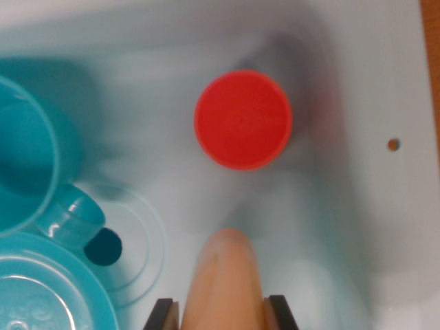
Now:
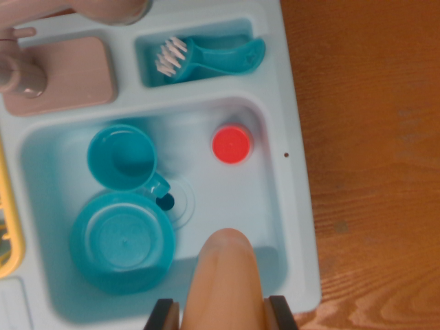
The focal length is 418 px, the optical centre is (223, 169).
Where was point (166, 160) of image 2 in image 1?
[102, 160]
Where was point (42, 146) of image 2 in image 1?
out of view
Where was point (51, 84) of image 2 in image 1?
out of view
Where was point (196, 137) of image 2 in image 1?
[167, 110]
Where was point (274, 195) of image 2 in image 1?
[349, 248]
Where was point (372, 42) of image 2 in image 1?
out of view
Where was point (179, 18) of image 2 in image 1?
out of view
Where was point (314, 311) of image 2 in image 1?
out of view
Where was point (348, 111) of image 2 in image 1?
out of view
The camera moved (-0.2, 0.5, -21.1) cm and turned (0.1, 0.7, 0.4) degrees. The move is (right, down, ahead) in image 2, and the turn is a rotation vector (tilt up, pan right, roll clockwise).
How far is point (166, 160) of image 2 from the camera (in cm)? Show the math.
Same point in image 1: (102, 160)
Lens distortion: small
Corrected for the turn = (102, 160) rotated by (-0.1, -0.7, -0.4) degrees = (96, 162)
Disparity in x = 96 - 166 = -70 px
Pixels from centre = 96 - 223 = -127 px
Depth = (focal length * move right - pixels from centre * move ahead) / disparity = (418 * (-0.2) - (-127) * (-21.1)) / (-70) = (-83.6 - 2679.7) / (-70) = -2763.3 / (-70) = 39.5 cm
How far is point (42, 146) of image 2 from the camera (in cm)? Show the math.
Same point in image 1: out of view, so can't triangulate
Depth by eye: about 36.5 cm
